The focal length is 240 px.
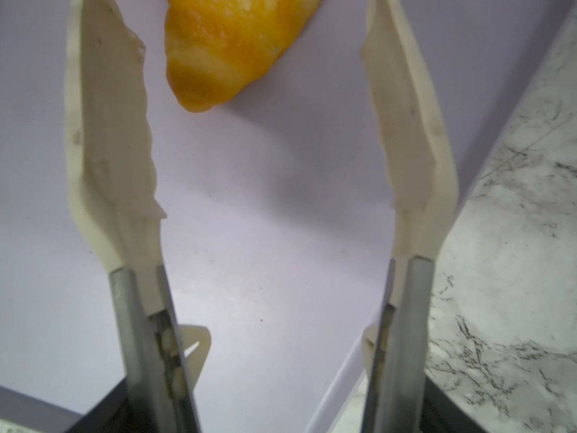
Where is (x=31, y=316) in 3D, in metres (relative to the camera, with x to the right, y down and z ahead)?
(-0.168, 0.062, 0.154)

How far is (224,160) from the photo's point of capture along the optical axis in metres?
0.137

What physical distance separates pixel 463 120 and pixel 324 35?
0.296 feet

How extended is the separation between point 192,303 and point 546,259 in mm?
235

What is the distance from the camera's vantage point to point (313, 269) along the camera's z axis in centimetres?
15.6

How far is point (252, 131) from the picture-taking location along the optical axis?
0.441ft

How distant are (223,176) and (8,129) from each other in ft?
0.390

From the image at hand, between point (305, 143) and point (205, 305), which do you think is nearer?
point (305, 143)

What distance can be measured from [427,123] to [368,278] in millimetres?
112

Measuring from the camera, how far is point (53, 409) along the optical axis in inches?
6.74

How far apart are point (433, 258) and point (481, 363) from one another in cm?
17.7

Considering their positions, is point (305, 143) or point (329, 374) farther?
point (329, 374)

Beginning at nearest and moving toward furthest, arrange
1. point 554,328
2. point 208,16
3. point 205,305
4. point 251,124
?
1. point 208,16
2. point 251,124
3. point 205,305
4. point 554,328

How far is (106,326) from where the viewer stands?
0.518 feet

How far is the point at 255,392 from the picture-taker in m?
0.177

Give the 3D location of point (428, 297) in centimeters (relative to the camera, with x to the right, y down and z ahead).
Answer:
(3.8, 2.1, 6.9)

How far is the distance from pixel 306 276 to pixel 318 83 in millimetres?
108

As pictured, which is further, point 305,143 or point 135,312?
point 305,143

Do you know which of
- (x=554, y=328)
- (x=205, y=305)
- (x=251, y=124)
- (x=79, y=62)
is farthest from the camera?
(x=554, y=328)

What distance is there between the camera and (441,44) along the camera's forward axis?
0.425ft

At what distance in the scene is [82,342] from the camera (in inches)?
6.30

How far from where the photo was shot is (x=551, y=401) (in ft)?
0.645

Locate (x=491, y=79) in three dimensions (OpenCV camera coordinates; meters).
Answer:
(0.112, -0.071, 0.136)
